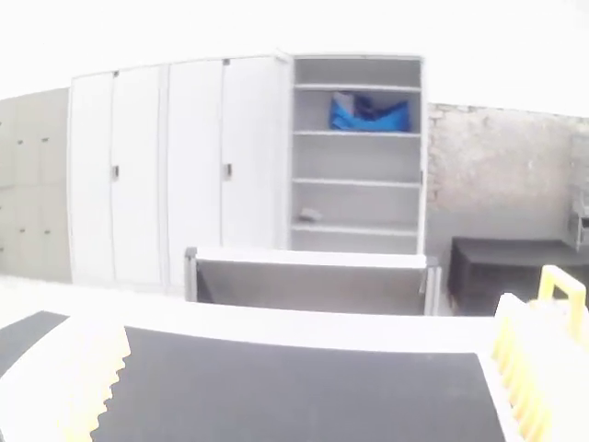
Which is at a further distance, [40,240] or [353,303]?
[40,240]

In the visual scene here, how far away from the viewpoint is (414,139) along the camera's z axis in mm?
3672

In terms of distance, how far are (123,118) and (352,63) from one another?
6.027 feet

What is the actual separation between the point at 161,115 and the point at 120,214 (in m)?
0.862

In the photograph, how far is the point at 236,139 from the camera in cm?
362.0

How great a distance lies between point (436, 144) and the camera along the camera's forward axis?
3.822m

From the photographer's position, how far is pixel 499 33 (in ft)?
11.795

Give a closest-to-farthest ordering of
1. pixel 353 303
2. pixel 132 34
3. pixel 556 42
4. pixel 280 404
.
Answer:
pixel 280 404 < pixel 353 303 < pixel 556 42 < pixel 132 34

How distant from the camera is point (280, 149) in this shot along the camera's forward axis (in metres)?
3.552

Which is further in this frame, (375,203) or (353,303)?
(375,203)

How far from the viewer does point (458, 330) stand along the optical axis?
1.061 metres

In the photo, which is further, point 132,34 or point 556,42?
point 132,34

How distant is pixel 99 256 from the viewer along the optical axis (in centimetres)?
396.4

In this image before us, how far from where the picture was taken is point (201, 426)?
0.631 m

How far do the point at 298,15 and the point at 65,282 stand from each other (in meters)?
3.035

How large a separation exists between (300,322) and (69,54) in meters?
4.072

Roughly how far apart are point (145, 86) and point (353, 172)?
1.762m

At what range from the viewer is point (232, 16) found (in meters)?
3.841

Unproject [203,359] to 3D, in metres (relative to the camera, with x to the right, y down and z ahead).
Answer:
(-0.173, 0.229, 0.868)

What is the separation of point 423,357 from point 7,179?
14.522 ft

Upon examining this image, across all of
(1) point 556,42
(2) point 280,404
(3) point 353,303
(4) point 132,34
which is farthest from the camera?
(4) point 132,34

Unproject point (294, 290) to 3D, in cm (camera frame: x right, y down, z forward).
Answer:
(-1.9, 18.4, 156.6)

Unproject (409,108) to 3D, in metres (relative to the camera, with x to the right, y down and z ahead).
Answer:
(0.792, -0.899, 3.585)
